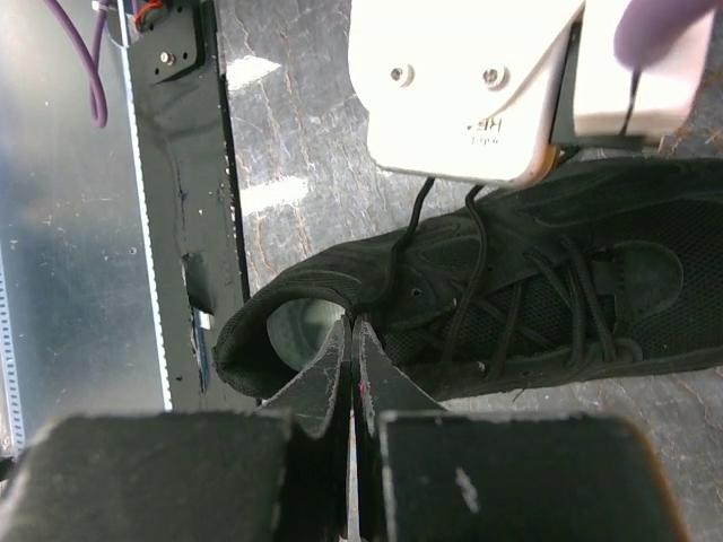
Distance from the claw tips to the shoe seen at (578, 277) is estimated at 8.7 centimetres.
